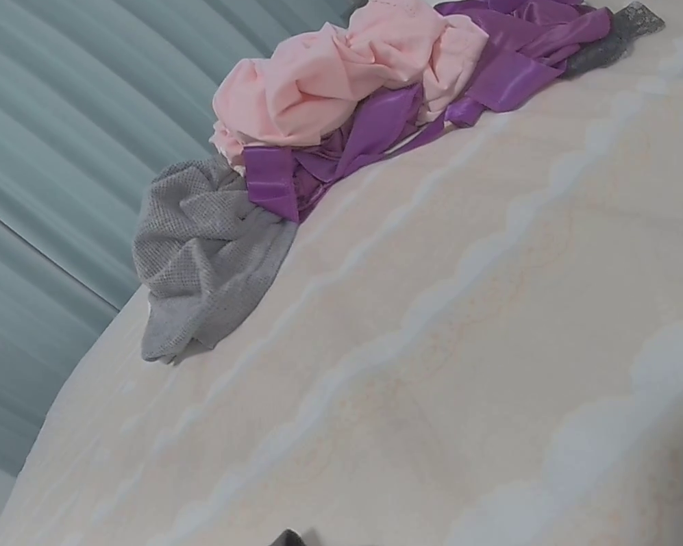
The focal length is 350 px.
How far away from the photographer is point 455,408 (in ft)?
0.310

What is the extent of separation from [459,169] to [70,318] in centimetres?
173.5

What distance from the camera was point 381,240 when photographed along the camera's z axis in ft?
0.638

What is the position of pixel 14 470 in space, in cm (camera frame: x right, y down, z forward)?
(-211.6, 115.0, 143.8)

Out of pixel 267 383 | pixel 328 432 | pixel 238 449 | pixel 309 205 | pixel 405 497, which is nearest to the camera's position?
pixel 405 497

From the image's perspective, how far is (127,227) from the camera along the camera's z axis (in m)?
1.310

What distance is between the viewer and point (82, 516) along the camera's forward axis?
7.59 inches

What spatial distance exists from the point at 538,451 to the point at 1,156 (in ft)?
5.800

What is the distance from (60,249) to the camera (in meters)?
1.244

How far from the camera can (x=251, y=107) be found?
277mm

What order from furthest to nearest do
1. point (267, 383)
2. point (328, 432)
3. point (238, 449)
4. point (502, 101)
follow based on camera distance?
point (502, 101), point (267, 383), point (238, 449), point (328, 432)

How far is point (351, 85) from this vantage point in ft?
0.875

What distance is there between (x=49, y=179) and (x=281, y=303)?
1.504 m

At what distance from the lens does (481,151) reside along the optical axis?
195mm

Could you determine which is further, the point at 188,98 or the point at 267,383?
the point at 188,98

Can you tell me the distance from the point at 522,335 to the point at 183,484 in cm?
16.3

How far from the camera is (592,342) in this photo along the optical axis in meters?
0.084

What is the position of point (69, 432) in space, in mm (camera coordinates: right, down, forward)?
(-453, 244, 440)

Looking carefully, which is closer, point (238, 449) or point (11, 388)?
point (238, 449)

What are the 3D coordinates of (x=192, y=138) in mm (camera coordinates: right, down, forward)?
(-544, -540, 1298)

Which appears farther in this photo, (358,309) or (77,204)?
(77,204)

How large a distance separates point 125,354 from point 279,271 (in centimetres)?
39.0

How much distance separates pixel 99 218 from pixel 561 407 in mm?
1594
